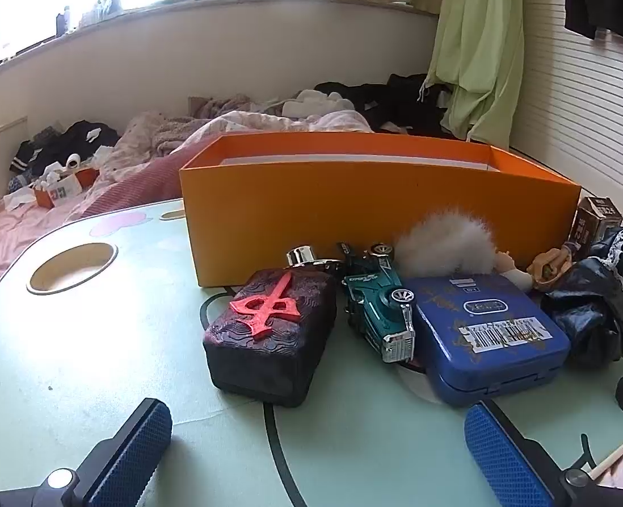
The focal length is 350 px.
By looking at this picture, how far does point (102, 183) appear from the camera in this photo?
862mm

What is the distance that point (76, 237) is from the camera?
268mm

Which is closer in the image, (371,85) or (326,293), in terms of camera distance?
(326,293)

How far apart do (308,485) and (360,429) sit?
0.089ft

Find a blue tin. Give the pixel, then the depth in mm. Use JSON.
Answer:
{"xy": [486, 335], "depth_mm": 119}

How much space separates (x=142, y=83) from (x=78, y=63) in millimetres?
319

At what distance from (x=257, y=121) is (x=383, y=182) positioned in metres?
0.61

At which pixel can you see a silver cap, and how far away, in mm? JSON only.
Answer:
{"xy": [303, 255], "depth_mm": 168}

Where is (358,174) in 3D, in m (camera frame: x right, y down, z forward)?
(0.022, -0.038, 0.163)

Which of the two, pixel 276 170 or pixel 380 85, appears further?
pixel 380 85

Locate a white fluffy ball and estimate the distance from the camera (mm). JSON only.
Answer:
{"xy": [446, 249], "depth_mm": 156}

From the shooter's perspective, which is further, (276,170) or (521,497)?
(276,170)

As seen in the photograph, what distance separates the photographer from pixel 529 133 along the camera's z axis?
0.92m

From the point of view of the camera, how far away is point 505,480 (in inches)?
2.70

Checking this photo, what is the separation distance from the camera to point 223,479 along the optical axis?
0.292 feet

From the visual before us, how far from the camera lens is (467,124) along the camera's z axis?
983 mm

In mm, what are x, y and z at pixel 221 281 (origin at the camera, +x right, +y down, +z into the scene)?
(-49, 14, 187)

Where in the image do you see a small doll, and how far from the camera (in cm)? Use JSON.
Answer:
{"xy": [548, 264], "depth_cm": 17.3}

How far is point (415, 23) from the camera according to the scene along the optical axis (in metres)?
1.21

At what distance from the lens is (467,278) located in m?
0.16

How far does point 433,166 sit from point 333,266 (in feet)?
0.23

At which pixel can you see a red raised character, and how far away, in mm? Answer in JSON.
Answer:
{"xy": [266, 308], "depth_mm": 124}

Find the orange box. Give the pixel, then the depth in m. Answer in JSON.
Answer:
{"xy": [375, 207], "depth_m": 0.170}
